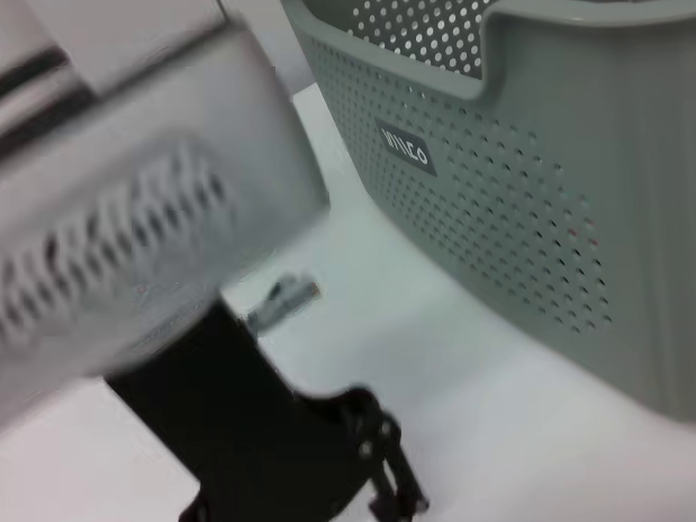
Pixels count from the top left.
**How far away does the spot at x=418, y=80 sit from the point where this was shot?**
273 mm

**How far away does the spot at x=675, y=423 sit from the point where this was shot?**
288 mm

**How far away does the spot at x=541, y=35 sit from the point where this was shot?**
200 mm

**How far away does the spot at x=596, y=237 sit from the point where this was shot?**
243 mm

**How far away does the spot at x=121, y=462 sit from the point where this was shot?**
394 mm

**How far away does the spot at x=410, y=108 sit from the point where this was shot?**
309 mm

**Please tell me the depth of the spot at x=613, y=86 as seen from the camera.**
191 mm

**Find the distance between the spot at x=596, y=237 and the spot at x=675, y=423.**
102 mm

